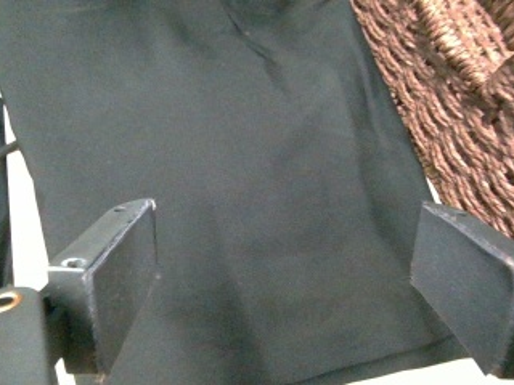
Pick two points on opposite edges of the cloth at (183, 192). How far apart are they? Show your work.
Physical size ≈ 21.2 cm
Edge pixels: (36, 192), (429, 192)
Size in the image = 429 - 36 = 393 px
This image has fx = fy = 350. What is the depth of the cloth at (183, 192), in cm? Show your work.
Depth = focal length × physical size / size in the image = 350 × 21.2 / 393 = 18.9 cm
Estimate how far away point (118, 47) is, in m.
0.206
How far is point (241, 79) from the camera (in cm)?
20.1
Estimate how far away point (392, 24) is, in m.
0.207
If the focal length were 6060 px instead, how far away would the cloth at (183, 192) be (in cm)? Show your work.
Depth = focal length × physical size / size in the image = 6060 × 21.2 / 393 = 326.9 cm
